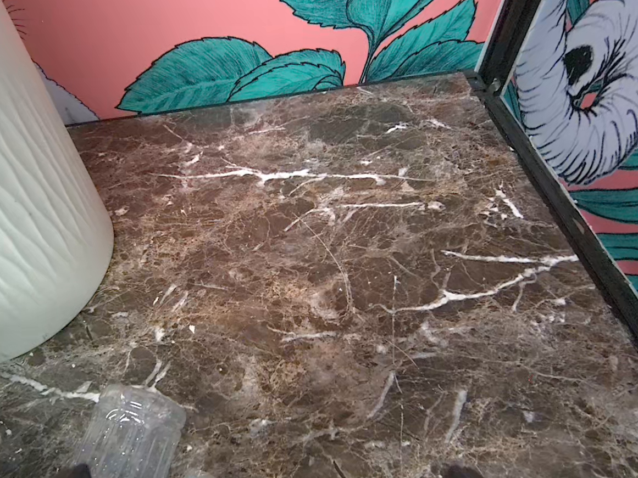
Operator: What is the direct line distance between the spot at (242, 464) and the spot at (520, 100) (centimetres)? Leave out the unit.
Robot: 56.7
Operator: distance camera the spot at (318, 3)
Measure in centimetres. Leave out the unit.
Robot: 50.5
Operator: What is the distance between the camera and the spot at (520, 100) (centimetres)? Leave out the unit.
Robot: 57.9
